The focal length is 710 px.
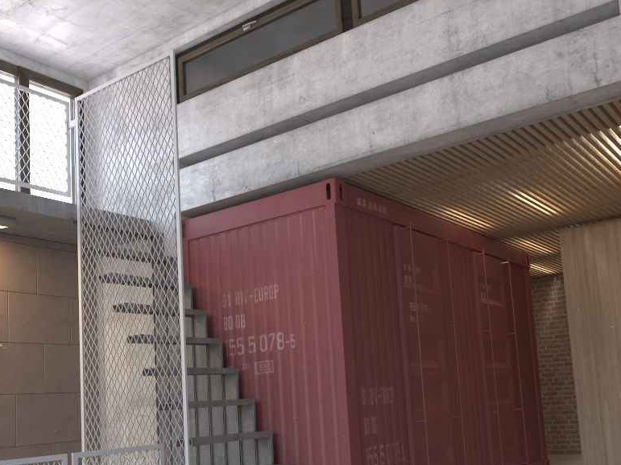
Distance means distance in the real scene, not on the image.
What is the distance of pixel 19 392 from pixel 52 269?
52.1 inches

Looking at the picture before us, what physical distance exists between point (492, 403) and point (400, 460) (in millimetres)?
2270

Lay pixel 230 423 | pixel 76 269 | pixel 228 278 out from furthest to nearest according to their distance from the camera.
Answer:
1. pixel 76 269
2. pixel 228 278
3. pixel 230 423

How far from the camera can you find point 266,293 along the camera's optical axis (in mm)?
6537

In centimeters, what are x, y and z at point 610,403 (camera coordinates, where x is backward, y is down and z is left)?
(-810, 199, -349)

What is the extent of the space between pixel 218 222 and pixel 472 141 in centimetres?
259

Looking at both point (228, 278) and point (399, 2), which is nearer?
point (399, 2)

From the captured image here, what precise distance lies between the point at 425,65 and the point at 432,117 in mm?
430

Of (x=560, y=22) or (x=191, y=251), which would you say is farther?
(x=191, y=251)

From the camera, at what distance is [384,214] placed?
6.90 metres

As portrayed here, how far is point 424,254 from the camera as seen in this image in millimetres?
7421

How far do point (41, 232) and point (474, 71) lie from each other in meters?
4.35

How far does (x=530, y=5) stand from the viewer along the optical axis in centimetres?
532

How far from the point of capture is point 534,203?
7744 millimetres

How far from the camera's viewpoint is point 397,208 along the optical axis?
714 centimetres

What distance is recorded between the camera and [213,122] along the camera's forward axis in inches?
280

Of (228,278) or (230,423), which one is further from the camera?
(228,278)

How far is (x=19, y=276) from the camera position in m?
6.98

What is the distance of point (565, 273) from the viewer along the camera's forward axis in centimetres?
869

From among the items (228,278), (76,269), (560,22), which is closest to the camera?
(560,22)

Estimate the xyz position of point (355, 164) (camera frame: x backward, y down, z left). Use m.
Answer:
(-6.14, -0.57, -0.38)

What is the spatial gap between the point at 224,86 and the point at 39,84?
229 cm

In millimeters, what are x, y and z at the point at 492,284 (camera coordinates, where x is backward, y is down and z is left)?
(-8876, 657, -2281)
